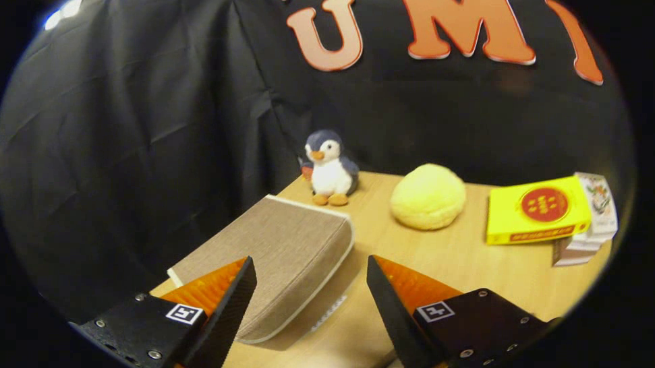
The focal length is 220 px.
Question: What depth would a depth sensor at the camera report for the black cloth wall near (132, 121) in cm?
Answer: around 59 cm

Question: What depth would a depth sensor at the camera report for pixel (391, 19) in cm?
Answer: around 47 cm

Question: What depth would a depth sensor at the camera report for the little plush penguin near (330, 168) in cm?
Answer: around 65 cm

